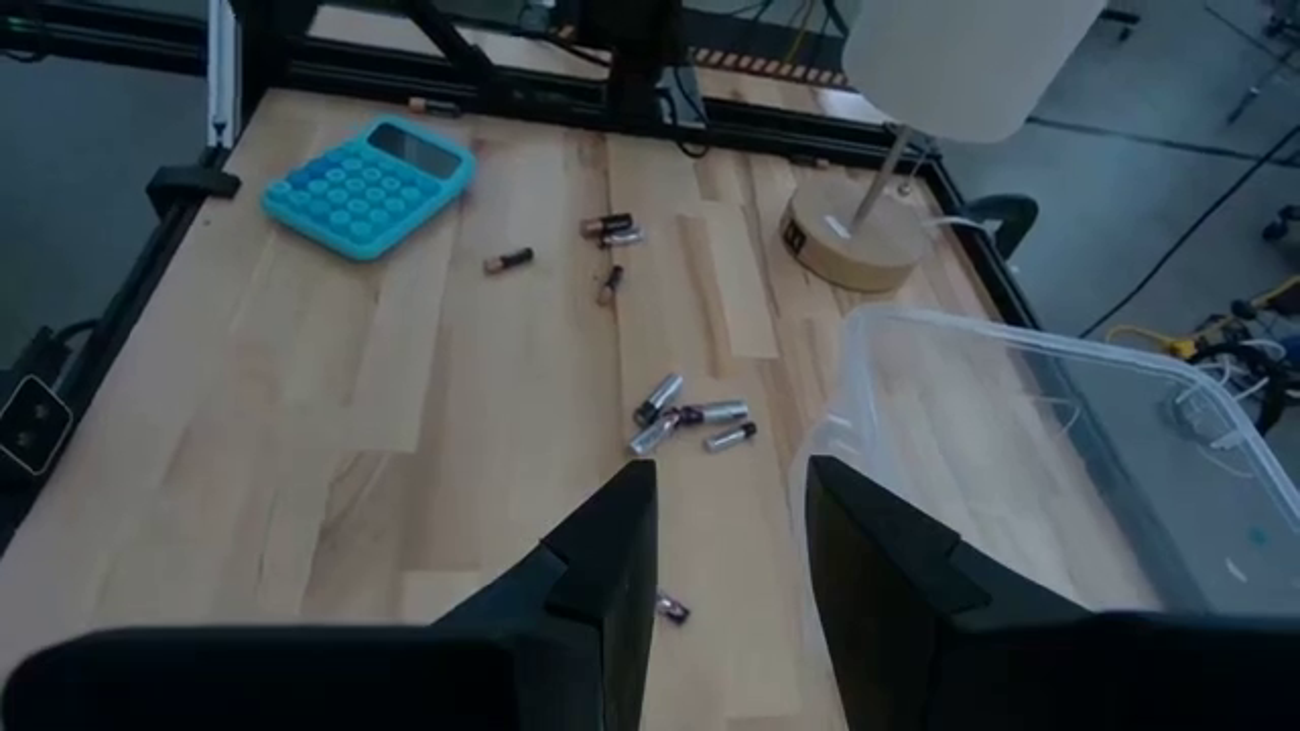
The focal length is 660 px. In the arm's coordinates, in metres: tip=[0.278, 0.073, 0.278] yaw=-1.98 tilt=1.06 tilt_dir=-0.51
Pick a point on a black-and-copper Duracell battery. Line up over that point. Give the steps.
Black-and-copper Duracell battery: pixel (665, 392)
Where the gripper would land: below the image
Gap right in the image ≈ 0.044 m
Gap up in the image ≈ 0.243 m
Image right, in the arm's axes = (cos(yaw), sin(yaw)) = (cos(-1.98), sin(-1.98)) = (-0.398, -0.917)
Image up, in the arm's axes = (-sin(yaw), cos(yaw)) = (0.917, -0.398)
Move = gap right × image right + gap up × image up = 0.044 × (-0.398, -0.917) + 0.243 × (0.917, -0.398) = (0.205, -0.137) m
Goal = tip + move = (0.278, 0.073) + (0.205, -0.137) = (0.483, -0.064) m
Distance to move = √(0.205² + (-0.137)²) = 0.247 m
Lined up already (within 0.02 m)? 0.247 ≥ 0.02, so no
